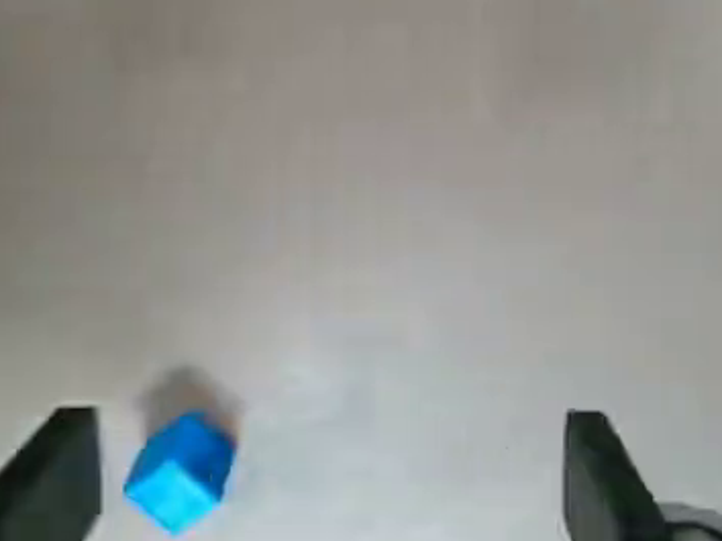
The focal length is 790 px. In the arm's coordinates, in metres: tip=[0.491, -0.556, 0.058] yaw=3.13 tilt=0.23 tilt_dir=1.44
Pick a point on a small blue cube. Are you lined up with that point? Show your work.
Small blue cube: at (178, 476)
Going straight down, the gripper lands at: (358, 276)
Error right in the picture ≈ -0.049 m
Error up in the picture ≈ -0.053 m
Picture right, in the arm's axes = (cos(yaw), sin(yaw)) = (cos(3.13), sin(3.13)) = (-1.000, 0.012)
Picture up, in the arm's axes = (-sin(yaw), cos(yaw)) = (-0.012, -1.000)
Move = error right · picture right + error up · picture up = -0.049 · (-1.000, 0.012) + (-0.053) · (-0.012, -1.000) = (0.050, 0.052) m
Target = tip + move = (0.491, -0.556) + (0.050, 0.052) = (0.541, -0.504) m
Length of the move = √(0.050² + 0.052²) = 0.072 m
Lined up (within 0.02 m)? 0.072 ≥ 0.02, so no
